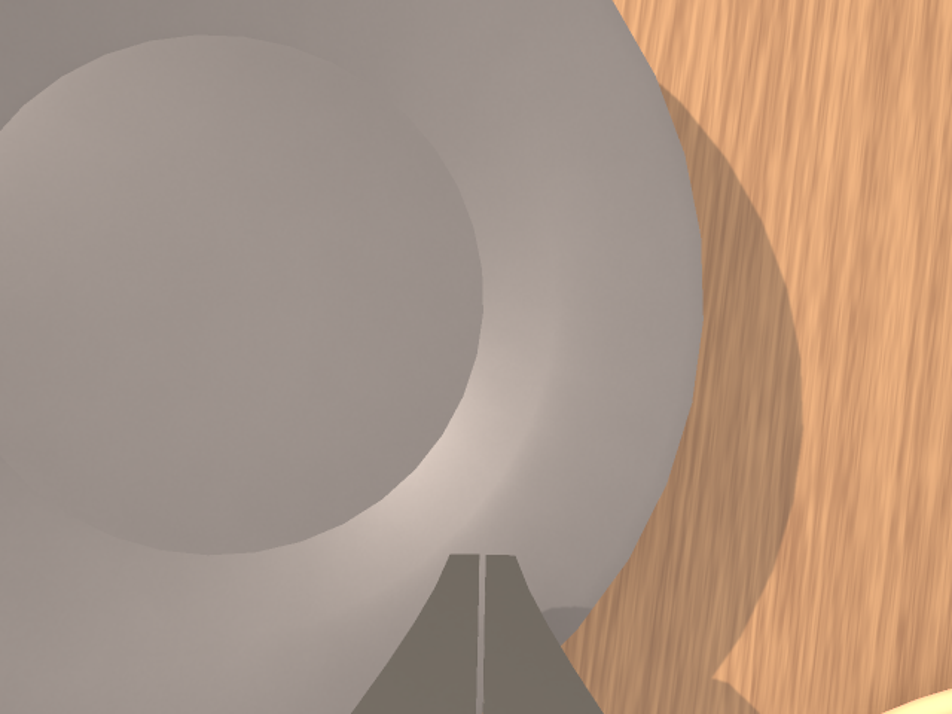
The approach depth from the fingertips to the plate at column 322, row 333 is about 39 mm.
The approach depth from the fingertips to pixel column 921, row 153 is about 84 mm.
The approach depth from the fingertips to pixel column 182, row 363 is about 33 mm.
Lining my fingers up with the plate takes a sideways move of 31 mm to the left.
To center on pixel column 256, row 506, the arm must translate left.
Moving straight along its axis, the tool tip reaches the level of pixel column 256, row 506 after 19 mm.
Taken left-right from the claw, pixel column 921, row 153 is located 97 mm to the right.
